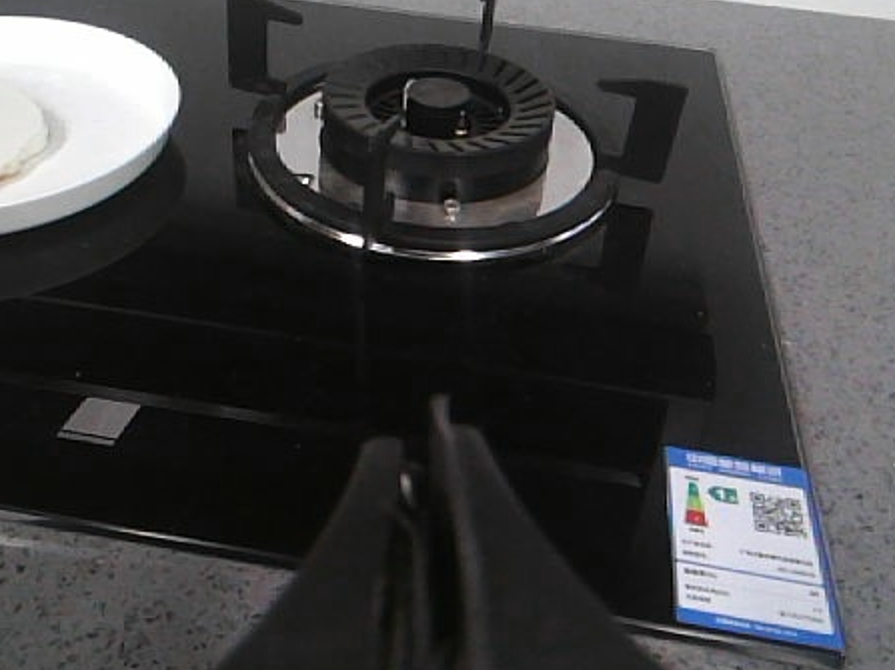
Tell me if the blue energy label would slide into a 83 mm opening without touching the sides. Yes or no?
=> yes
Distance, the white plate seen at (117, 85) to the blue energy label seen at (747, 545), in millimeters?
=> about 358 mm
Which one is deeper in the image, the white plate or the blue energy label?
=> the white plate
